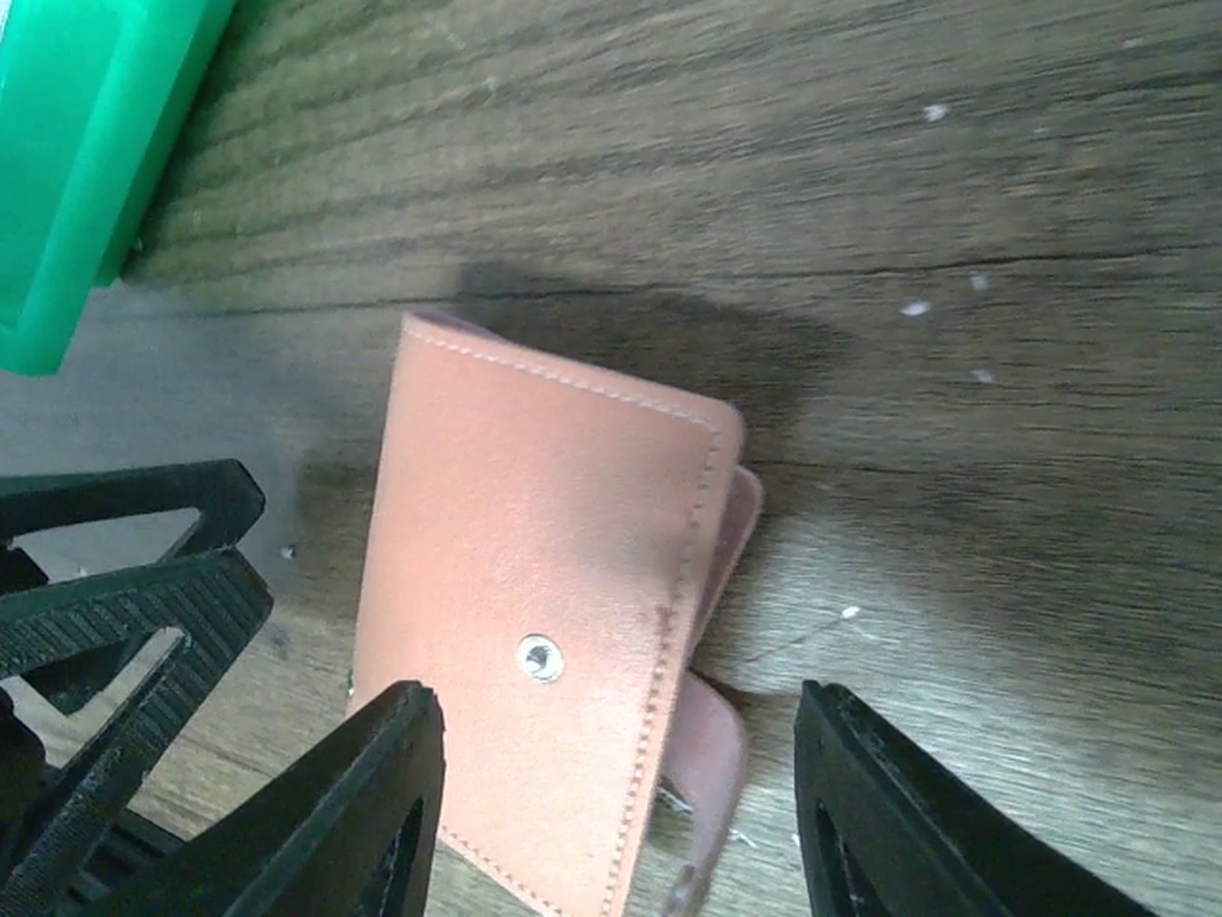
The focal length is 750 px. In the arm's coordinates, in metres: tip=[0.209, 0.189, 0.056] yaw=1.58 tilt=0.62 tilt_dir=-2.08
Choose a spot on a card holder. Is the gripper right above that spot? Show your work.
Card holder: pixel (566, 507)
Spot straight below the gripper: (749, 622)
Gap right in the image ≈ -0.023 m
Gap up in the image ≈ 0.022 m
Image right, in the arm's axes = (cos(yaw), sin(yaw)) = (cos(1.58), sin(1.58)) = (-0.009, 1.000)
Image up, in the arm's axes = (-sin(yaw), cos(yaw)) = (-1.000, -0.009)
Move = gap right · image right + gap up · image up = -0.023 · (-0.009, 1.000) + 0.022 · (-1.000, -0.009) = (-0.022, -0.023) m
New position = tip + move = (0.209, 0.189) + (-0.022, -0.023) = (0.187, 0.166) m
Distance to move = √((-0.022)² + (-0.023)²) = 0.032 m
Lined up (within 0.02 m)? 0.032 ≥ 0.02, so no
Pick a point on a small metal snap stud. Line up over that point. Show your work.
Small metal snap stud: pixel (541, 660)
Spot straight below the gripper: (749, 622)
Gap right in the image ≈ -0.030 m
Gap up in the image ≈ -0.006 m
Image right, in the arm's axes = (cos(yaw), sin(yaw)) = (cos(1.58), sin(1.58)) = (-0.009, 1.000)
Image up, in the arm's axes = (-sin(yaw), cos(yaw)) = (-1.000, -0.009)
Move = gap right · image right + gap up · image up = -0.030 · (-0.009, 1.000) + (-0.006) · (-1.000, -0.009) = (0.006, -0.030) m
New position = tip + move = (0.209, 0.189) + (0.006, -0.030) = (0.215, 0.159) m
Distance to move = √(0.006² + (-0.030)²) = 0.031 m
Lined up to begin with (within 0.02 m)? 0.031 ≥ 0.02, so no
